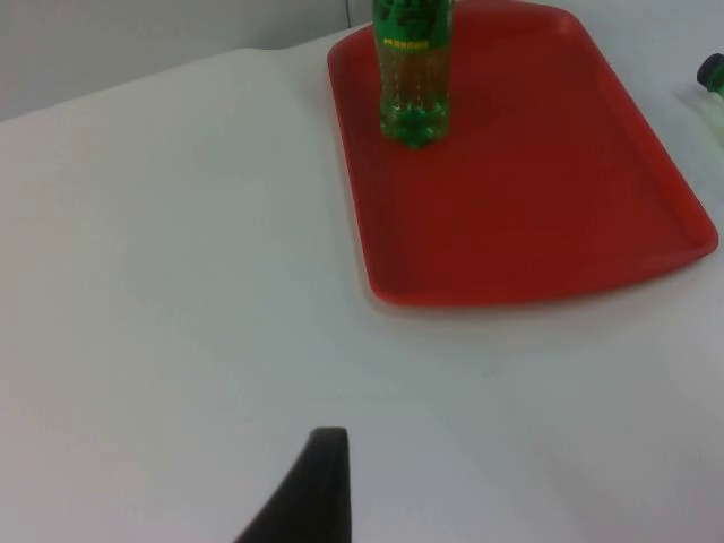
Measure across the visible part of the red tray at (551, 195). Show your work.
Real size ≈ 25.7 cm
Edge pixels: (351, 179), (646, 124)
Size in pixels = √((646 - 351)² + (179 - 124)²) = 300 px
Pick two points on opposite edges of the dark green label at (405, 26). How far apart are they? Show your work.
Real size ≈ 5.8 cm
Edge pixels: (375, 26), (450, 26)
Size in pixels = 450 - 375 = 75 px
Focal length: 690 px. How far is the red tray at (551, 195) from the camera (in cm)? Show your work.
Distance from the camera = focal length · real size / size in pixels = 690 · 25.7 / 300 = 59.1 cm
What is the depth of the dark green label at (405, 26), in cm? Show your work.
Distance from the camera = focal length · real size / size in pixels = 690 · 5.8 / 75 = 53.4 cm
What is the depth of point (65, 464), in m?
0.440
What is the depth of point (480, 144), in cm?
60.9
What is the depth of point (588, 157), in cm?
58.7
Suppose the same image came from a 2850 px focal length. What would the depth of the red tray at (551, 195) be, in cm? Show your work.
Distance from the camera = focal length · real size / size in pixels = 2850 · 25.7 / 300 = 244.2 cm
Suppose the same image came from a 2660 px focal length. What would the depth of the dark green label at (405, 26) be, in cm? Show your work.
Distance from the camera = focal length · real size / size in pixels = 2660 · 5.8 / 75 = 205.7 cm
